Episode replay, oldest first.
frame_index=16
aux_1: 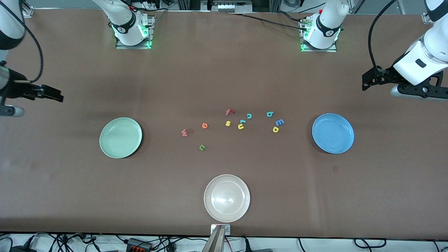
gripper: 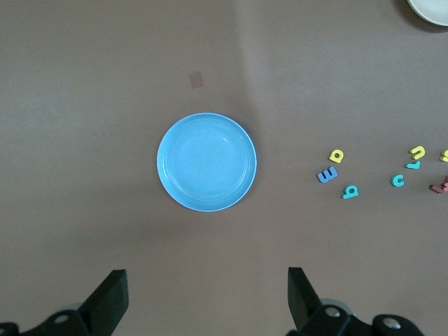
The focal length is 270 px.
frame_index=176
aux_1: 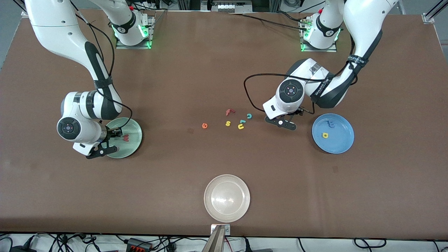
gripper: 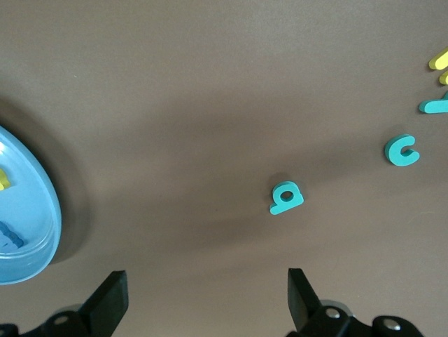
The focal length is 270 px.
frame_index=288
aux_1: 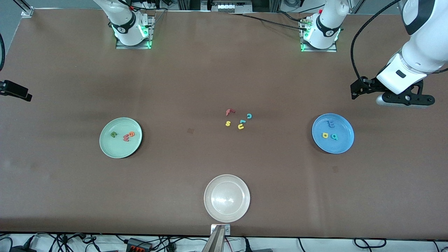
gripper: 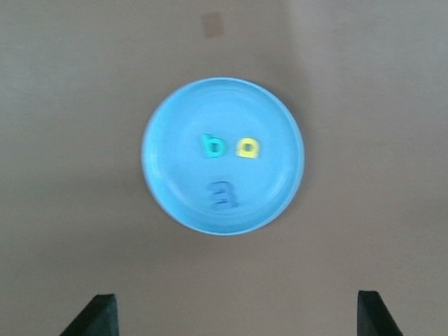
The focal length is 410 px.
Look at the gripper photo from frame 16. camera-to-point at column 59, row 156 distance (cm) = 56
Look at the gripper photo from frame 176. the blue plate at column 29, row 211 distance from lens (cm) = 27
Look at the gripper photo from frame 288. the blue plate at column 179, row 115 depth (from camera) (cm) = 51
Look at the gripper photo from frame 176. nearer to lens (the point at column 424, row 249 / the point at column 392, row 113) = point at column 392, row 113
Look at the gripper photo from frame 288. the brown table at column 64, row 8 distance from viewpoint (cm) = 52
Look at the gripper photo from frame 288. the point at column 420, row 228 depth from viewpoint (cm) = 52
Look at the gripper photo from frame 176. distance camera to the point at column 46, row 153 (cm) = 25
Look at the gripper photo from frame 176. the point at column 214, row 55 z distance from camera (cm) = 21
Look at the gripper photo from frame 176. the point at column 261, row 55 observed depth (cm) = 20
